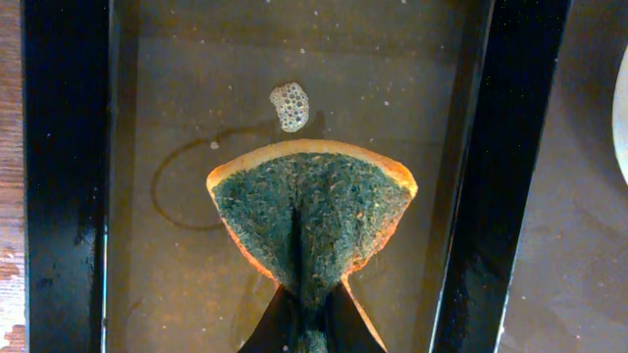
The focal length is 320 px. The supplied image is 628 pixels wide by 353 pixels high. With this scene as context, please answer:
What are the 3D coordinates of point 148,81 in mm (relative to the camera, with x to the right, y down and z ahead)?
(-77, -44, 147)

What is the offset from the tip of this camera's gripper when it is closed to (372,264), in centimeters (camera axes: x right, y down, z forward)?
(3.1, 1.2, 7.2)

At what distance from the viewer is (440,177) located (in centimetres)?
16.3

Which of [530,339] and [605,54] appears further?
[530,339]

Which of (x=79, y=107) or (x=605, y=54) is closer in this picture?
(x=79, y=107)

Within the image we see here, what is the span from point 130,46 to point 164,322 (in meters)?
0.14

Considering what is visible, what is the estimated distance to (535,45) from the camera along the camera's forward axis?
0.415ft

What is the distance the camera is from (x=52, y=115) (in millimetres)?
118

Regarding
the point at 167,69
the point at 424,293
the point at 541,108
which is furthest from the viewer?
the point at 424,293

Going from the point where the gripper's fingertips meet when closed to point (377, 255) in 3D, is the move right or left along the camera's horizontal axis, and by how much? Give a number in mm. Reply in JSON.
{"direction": "right", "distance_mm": 34}

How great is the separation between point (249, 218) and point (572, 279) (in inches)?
7.61

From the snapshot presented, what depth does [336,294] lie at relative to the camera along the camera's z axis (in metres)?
0.08

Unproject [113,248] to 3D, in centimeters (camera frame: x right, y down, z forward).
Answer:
(-10.0, 3.5, 15.7)

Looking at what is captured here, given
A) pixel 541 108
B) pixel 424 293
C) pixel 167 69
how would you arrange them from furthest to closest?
pixel 424 293
pixel 167 69
pixel 541 108

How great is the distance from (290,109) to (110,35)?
0.09 metres

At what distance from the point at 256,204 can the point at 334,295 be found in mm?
31

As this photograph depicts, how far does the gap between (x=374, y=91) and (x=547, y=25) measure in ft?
0.23

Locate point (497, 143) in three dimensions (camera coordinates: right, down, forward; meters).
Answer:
(0.082, -0.015, 0.142)

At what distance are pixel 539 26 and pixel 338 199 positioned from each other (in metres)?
0.11

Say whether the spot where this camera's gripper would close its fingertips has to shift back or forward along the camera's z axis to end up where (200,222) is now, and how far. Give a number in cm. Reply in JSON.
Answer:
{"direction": "forward", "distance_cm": 6.3}

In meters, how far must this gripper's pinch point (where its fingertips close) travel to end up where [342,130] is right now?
0.08

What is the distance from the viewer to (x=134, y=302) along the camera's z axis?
162mm

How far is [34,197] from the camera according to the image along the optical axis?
0.376 feet

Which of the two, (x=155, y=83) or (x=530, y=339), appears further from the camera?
(x=530, y=339)

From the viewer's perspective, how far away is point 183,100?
0.490 ft

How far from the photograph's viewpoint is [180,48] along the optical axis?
0.479 feet

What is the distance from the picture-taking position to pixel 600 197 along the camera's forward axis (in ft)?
0.56
